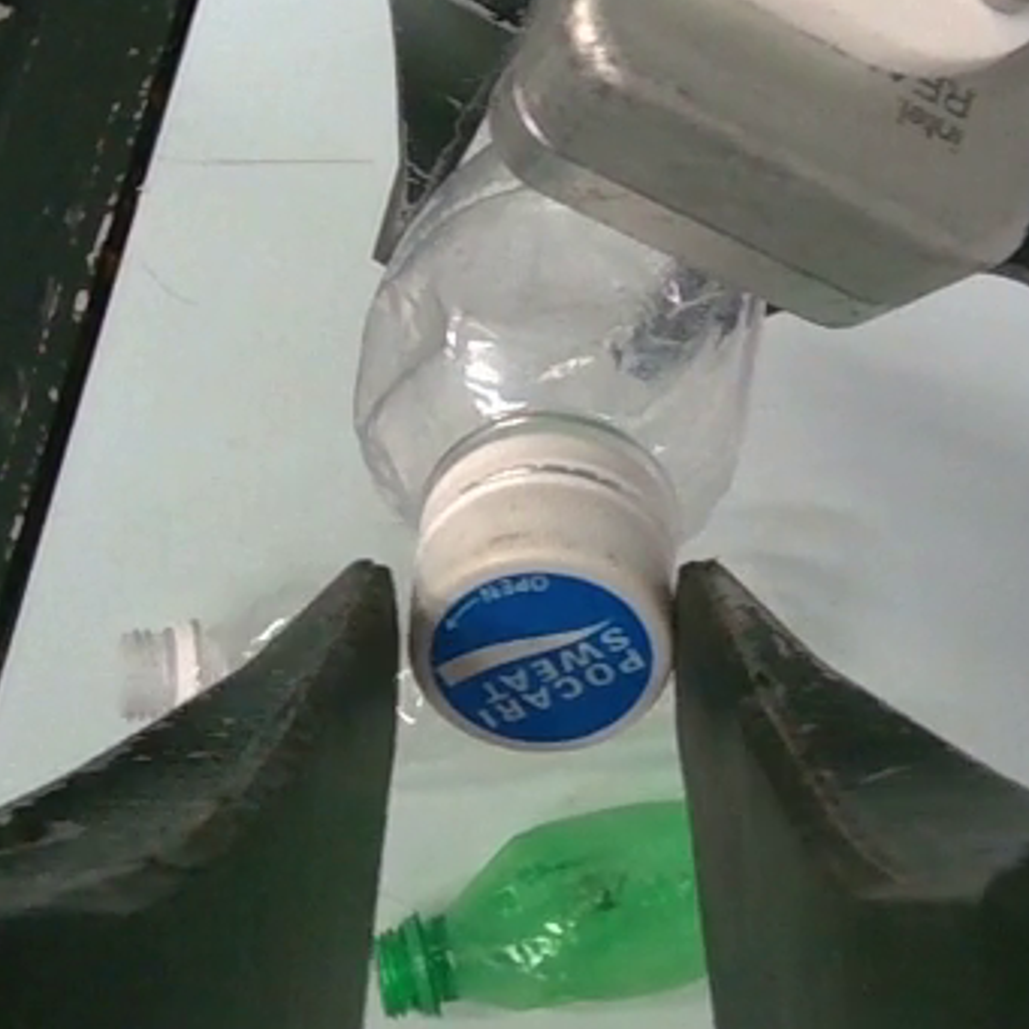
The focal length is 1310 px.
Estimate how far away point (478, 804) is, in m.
0.441
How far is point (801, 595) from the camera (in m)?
0.498
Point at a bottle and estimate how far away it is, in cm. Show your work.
Location: (574, 924)
Endpoints: (524, 832), (545, 1006)
Apparent span = sqrt((545 - 524)^2 + (1006 - 832)^2) = 175 px
Physical span: about 5.3 cm
Depth = focal length * physical span / apparent span = 1310 * 5.3 / 175 = 39.7 cm
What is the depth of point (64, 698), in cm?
40.3
